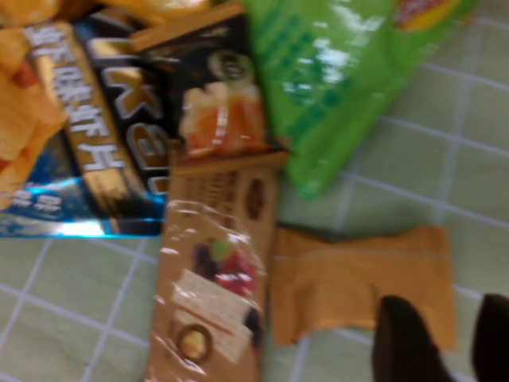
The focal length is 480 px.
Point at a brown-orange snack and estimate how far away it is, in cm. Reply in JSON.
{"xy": [328, 286], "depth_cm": 23.4}
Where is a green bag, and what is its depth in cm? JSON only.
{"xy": [336, 59], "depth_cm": 22.7}
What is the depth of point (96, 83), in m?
0.24
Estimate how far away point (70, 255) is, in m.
0.26
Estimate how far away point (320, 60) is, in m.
0.23
